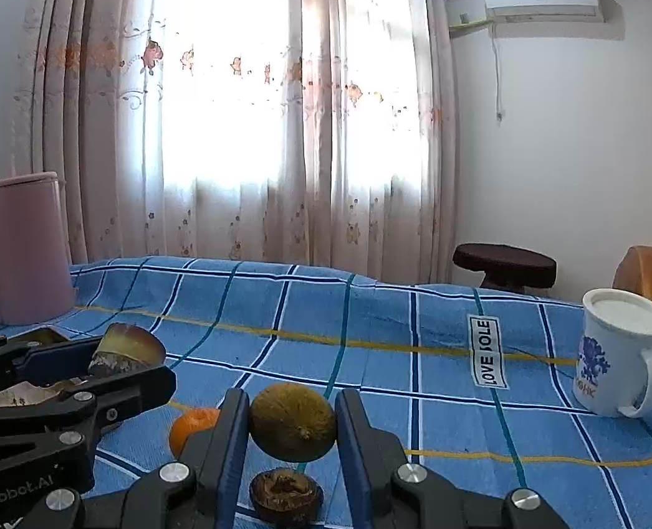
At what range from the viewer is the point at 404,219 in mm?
2132

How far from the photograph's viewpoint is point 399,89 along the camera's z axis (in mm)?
1953

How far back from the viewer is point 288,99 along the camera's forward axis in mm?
1415

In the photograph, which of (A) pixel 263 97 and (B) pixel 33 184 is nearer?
(B) pixel 33 184

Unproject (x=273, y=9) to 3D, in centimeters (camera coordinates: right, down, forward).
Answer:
(-18.0, -104.8, 129.4)

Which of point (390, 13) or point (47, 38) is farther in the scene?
point (390, 13)

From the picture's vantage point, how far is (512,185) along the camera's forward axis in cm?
223.8

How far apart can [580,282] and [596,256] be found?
199 millimetres

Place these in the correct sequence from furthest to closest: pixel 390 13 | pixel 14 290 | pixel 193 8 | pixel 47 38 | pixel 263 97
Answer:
1. pixel 390 13
2. pixel 263 97
3. pixel 193 8
4. pixel 47 38
5. pixel 14 290

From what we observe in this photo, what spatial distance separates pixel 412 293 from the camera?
1.382 ft

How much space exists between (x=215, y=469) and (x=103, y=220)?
3.833 ft

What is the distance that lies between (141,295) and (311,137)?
1.181 metres

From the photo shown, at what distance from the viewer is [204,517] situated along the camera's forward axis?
61mm

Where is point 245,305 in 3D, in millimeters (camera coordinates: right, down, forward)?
(-96, 49, 452)

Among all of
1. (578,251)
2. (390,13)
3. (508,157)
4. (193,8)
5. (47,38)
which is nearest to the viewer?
(47,38)

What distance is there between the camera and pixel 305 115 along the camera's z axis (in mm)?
1451

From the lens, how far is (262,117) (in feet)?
4.557

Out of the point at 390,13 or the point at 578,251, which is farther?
the point at 578,251

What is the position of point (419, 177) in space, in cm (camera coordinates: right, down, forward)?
(54.3, -51.1, 214.0)

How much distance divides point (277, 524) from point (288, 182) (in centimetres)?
140.6

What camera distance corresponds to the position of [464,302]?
1.337 ft

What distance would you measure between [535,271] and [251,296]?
176.9 cm

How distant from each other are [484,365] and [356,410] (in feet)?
0.997
